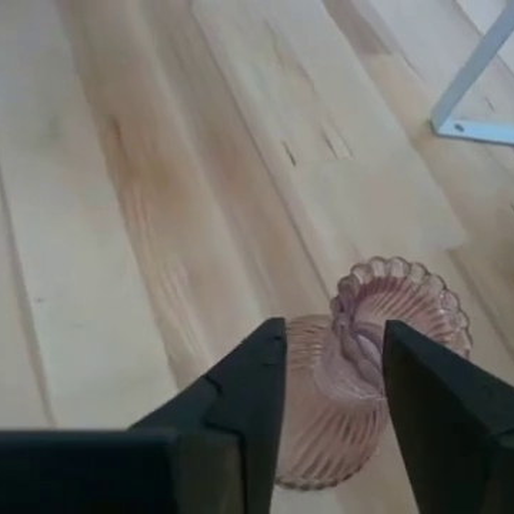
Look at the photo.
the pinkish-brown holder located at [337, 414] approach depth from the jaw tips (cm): 2.8
